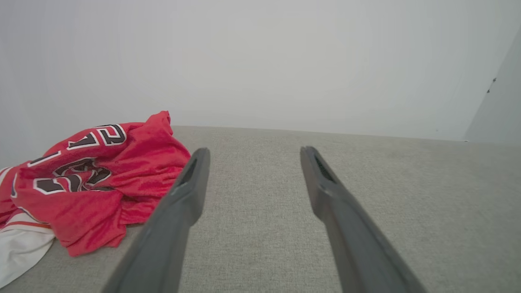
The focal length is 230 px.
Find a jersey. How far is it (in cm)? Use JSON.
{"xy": [88, 190], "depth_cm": 23.3}
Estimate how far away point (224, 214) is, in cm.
26.7
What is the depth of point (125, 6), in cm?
50.6
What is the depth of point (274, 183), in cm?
31.2
